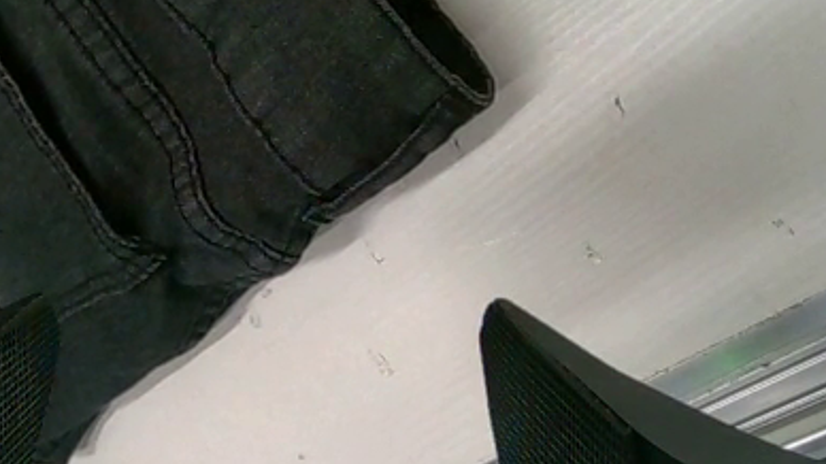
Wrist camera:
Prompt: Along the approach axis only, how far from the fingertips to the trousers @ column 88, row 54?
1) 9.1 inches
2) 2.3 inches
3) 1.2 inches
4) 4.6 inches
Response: 4)

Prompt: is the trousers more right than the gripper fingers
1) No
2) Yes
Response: 1)

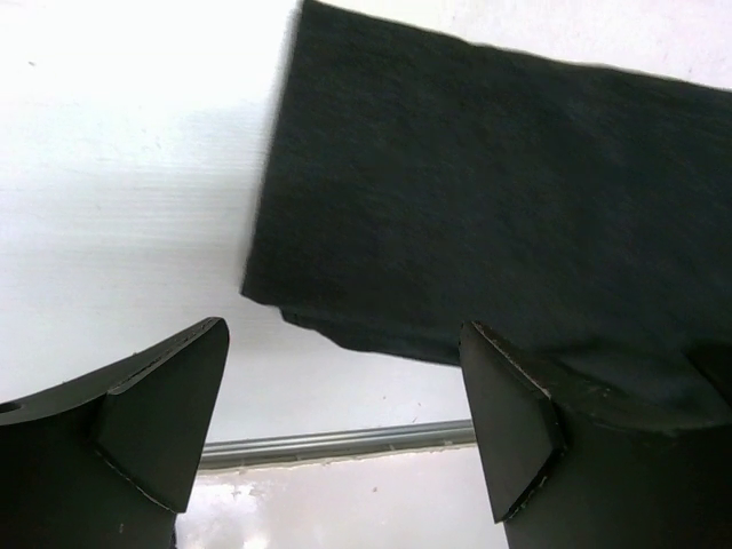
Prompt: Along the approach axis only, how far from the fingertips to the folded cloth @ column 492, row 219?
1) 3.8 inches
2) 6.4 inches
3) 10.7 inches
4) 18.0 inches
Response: 2)

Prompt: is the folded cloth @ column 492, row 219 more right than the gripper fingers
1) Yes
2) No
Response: 1)

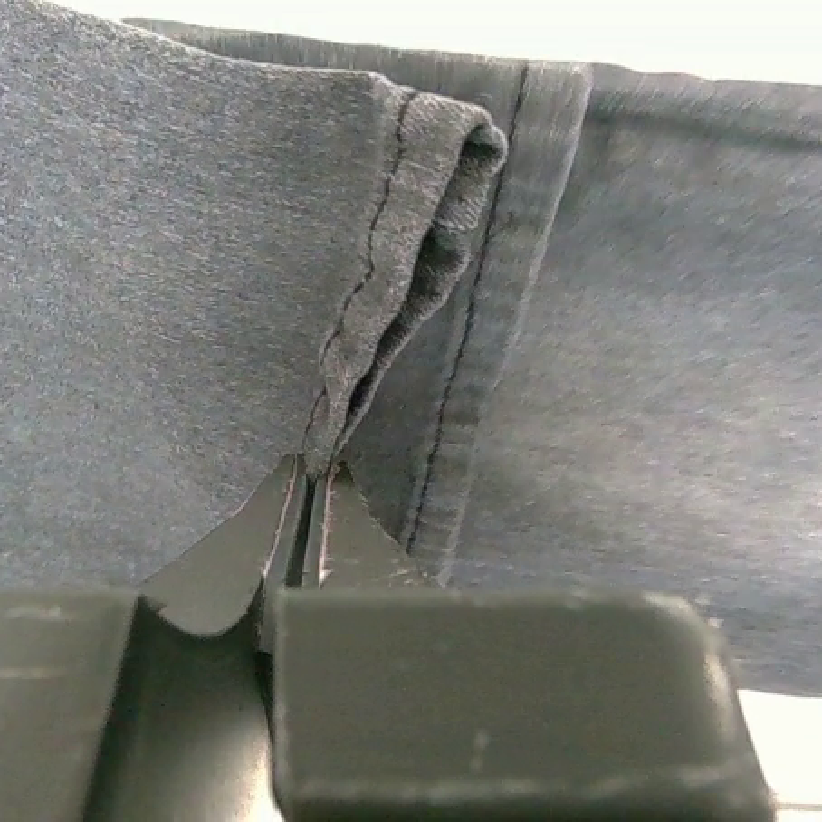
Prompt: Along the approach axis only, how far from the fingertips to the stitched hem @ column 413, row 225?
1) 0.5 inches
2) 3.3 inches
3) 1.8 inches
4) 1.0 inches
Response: 3)

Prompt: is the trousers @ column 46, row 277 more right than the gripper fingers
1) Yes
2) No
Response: 2)

